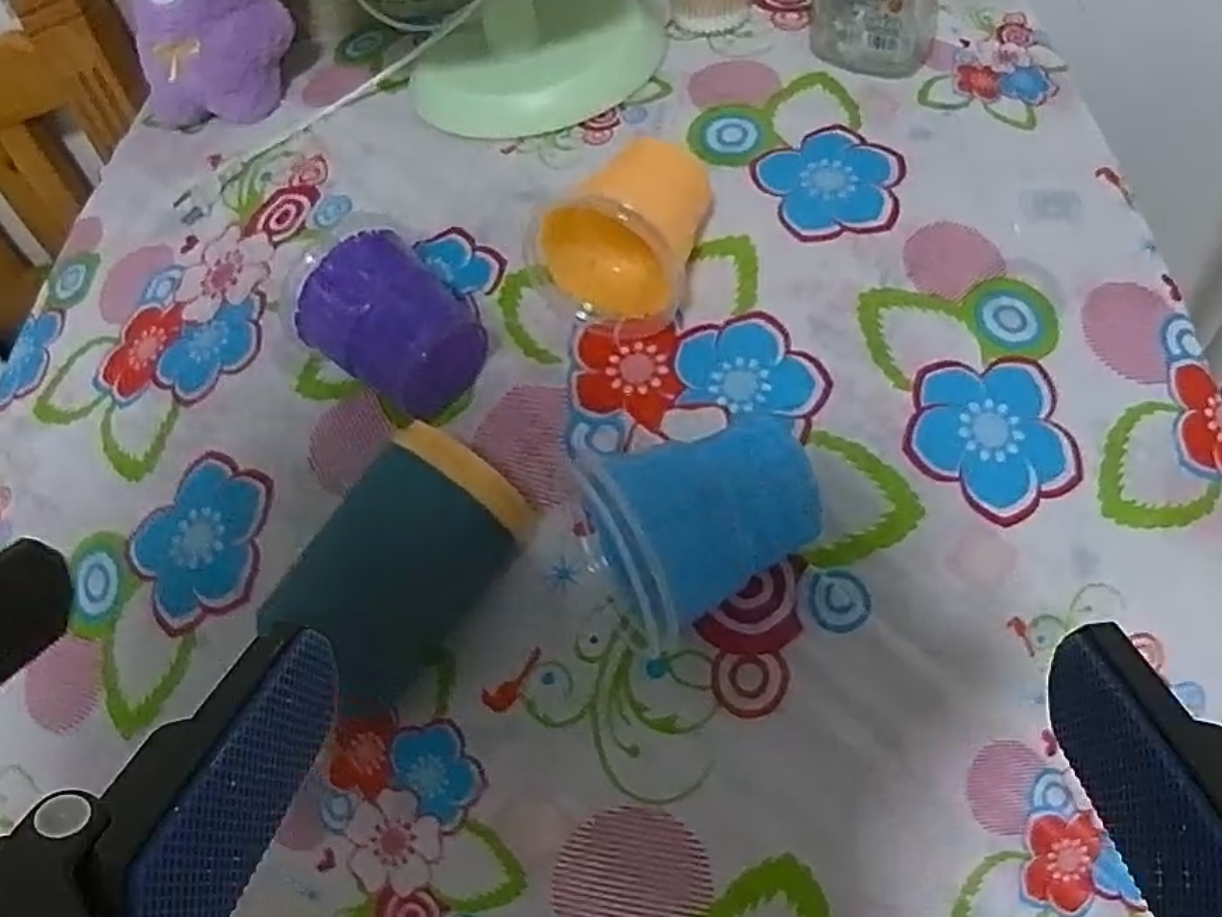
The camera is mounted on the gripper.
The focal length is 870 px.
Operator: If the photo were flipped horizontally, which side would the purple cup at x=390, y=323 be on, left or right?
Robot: right
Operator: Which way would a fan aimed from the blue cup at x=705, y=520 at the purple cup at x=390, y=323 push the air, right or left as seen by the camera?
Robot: left
